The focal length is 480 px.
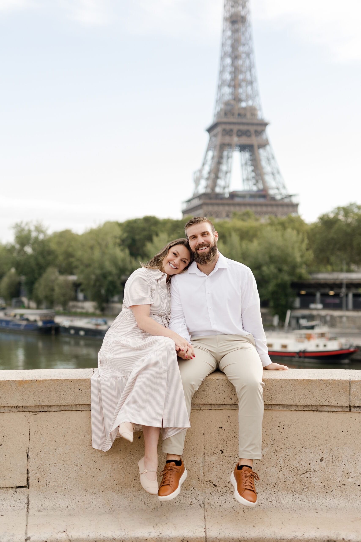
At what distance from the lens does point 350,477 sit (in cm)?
300

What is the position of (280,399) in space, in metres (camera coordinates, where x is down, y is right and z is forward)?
(0.82, 0.64, 3.02)

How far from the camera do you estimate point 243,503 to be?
8.71ft

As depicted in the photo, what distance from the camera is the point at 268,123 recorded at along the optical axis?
223 ft

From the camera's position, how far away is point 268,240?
132ft

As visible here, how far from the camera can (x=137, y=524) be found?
2.77 metres

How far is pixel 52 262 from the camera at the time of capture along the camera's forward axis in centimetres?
5762

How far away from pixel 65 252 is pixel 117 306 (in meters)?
14.3

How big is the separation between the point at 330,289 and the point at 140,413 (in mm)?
40622

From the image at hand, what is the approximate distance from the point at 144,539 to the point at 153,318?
52.7 inches

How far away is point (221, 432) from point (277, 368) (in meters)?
0.61

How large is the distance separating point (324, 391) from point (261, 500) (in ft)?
2.59

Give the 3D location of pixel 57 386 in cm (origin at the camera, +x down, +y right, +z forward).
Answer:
(73, -77, 299)

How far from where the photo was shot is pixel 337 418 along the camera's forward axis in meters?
3.03

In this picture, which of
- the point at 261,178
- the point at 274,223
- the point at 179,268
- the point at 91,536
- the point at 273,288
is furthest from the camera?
the point at 261,178

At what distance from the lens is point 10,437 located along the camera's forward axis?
297 centimetres

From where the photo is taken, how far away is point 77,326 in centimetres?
4084

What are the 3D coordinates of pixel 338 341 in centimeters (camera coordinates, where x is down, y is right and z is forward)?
(407, 916, 2764)

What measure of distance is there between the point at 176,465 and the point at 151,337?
764 mm

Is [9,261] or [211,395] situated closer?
[211,395]

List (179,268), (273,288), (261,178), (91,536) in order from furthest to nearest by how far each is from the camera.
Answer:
1. (261,178)
2. (273,288)
3. (179,268)
4. (91,536)

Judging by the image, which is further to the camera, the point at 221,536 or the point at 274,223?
the point at 274,223
